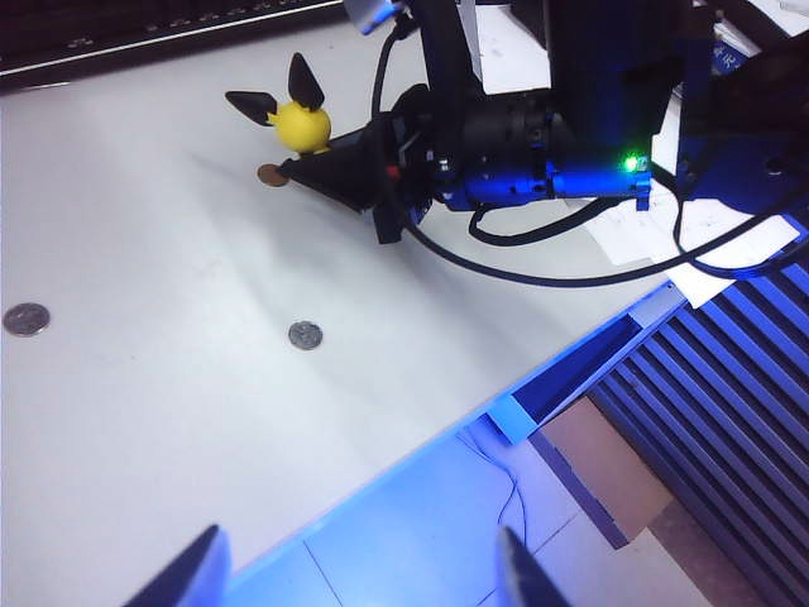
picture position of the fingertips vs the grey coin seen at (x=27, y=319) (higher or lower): lower
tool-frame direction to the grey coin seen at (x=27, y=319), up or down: down
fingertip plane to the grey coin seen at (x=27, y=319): 0.17 m
